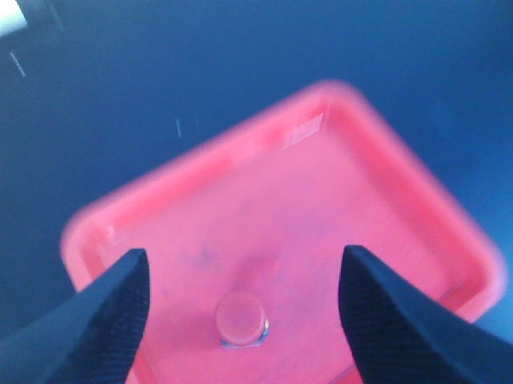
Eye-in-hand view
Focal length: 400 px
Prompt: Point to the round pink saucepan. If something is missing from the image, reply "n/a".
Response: n/a

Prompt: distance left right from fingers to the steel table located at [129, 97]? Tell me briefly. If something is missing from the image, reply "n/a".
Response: n/a

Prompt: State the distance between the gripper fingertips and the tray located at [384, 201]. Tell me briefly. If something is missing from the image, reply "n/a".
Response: About 0.337 m from the tray located at [384, 201].

